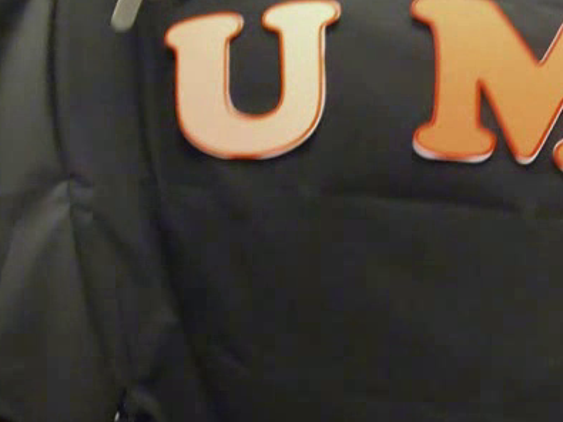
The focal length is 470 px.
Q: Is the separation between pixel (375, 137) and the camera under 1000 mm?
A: yep
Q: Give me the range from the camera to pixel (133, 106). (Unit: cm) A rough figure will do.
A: 90 cm
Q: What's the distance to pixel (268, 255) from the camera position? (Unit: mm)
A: 807 mm
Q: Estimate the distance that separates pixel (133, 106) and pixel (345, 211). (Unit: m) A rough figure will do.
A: 0.50 m
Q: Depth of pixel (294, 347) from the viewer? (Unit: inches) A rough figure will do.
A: 31 in
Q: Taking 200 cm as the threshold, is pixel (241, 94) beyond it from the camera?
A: nope
